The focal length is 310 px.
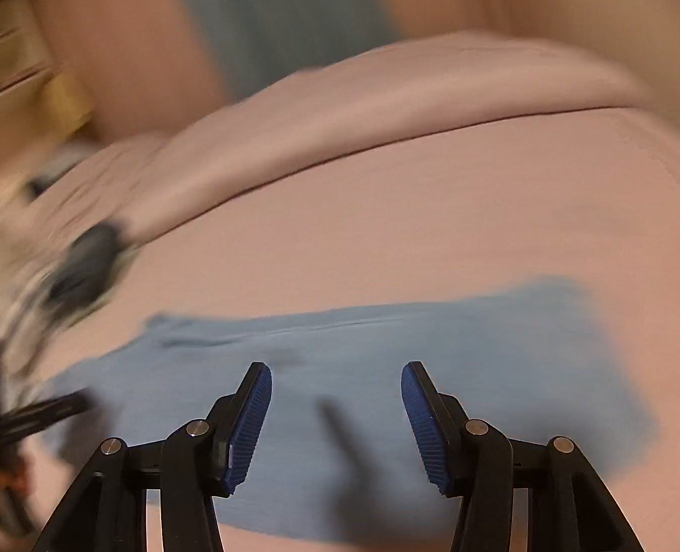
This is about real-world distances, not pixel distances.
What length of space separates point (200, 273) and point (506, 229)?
381mm

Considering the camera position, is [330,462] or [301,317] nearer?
[330,462]

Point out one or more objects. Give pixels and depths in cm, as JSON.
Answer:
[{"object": "jeans", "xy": [489, 363], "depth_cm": 17.5}]

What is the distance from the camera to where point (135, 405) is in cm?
25.1

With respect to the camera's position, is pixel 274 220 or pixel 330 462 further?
pixel 274 220

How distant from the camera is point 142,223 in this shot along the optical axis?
0.60 m

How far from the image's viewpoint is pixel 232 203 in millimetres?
549

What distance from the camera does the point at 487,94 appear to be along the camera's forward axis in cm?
38.7

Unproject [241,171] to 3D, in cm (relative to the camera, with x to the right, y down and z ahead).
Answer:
(-17.8, -19.0, 51.9)

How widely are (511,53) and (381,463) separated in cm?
70.0

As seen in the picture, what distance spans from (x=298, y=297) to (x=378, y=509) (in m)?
0.20

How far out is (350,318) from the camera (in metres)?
0.24

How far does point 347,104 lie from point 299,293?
35.5cm

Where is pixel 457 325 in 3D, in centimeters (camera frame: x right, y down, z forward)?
(8.2, 3.4, 20.3)

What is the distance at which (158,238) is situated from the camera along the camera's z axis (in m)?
0.61

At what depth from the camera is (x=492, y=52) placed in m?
0.46

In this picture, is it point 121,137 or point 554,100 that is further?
point 121,137

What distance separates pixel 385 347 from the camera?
0.21 metres
